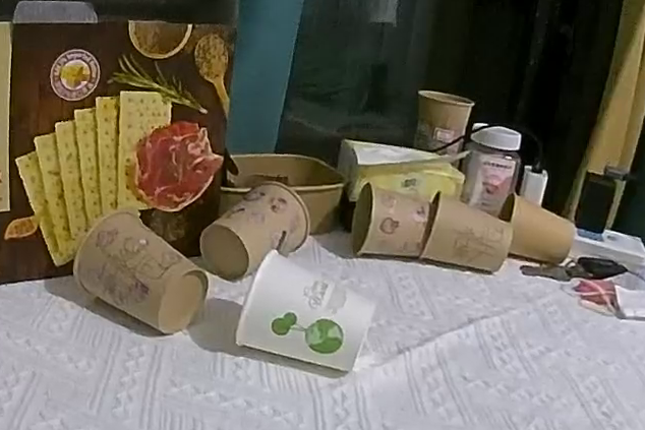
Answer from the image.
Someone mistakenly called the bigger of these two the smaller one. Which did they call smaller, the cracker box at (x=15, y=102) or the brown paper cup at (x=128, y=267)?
The cracker box
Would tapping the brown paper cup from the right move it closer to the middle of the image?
No
